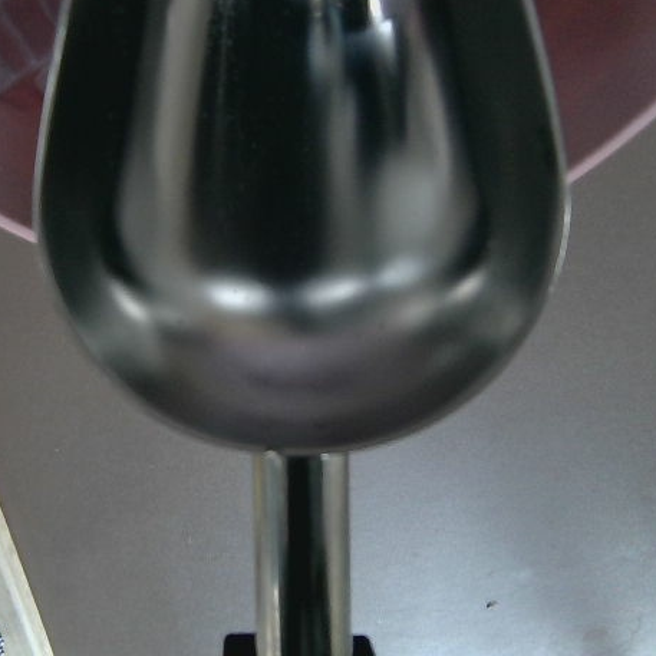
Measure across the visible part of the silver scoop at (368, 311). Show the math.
Physical size ≈ 8.2 cm
Endpoints: (69, 311), (537, 311)
Size in the image = 537 − 69 = 468 px
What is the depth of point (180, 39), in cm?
9.5
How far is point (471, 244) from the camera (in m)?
0.105
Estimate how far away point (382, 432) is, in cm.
11.2
